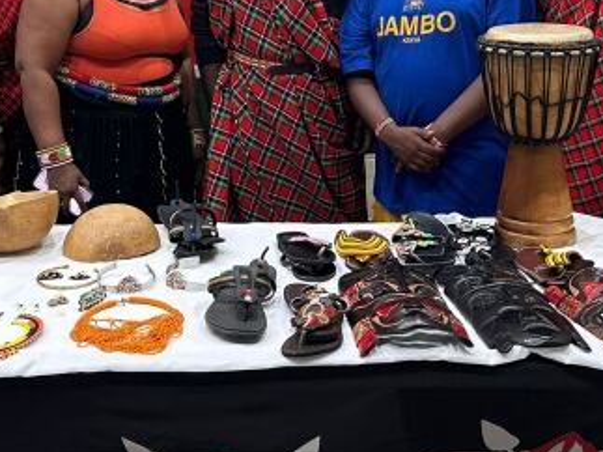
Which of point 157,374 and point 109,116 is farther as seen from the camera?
point 109,116

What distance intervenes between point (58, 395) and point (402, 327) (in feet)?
1.76

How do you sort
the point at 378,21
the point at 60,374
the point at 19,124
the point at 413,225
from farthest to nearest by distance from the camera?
the point at 19,124 → the point at 378,21 → the point at 413,225 → the point at 60,374

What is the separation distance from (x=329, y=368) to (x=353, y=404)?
0.22ft

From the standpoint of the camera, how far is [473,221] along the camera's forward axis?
207cm

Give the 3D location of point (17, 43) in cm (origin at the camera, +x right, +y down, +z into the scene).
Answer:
(-70, -45, 239)

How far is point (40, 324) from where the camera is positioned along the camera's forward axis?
158cm

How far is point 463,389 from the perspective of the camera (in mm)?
1482

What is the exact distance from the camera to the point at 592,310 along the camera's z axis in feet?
5.19

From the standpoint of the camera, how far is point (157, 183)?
259cm

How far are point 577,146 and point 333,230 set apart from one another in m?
0.63

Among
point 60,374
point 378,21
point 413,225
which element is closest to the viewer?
point 60,374

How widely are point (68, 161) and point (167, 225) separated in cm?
56

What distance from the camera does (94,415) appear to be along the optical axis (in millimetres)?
1505

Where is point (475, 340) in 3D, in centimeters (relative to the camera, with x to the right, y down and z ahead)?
(27, 18, 152)

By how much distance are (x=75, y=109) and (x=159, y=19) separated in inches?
12.3

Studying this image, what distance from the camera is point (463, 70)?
222 centimetres

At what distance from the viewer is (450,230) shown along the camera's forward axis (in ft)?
6.49

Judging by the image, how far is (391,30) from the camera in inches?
88.8

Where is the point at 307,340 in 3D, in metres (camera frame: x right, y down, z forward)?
(0.01, 0.17, 1.49)

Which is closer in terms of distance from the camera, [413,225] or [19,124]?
[413,225]

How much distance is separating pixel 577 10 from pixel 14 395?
146cm
